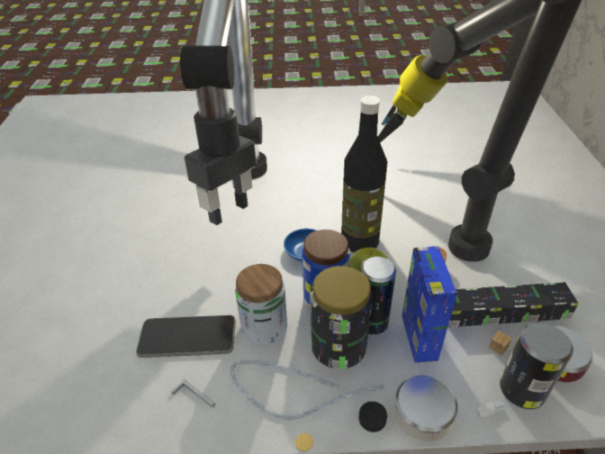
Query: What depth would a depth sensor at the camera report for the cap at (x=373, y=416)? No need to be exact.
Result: 27 inches from the camera.
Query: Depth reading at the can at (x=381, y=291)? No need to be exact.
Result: Somewhere near 29 inches.
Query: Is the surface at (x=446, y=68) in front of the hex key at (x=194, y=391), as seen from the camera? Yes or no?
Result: no
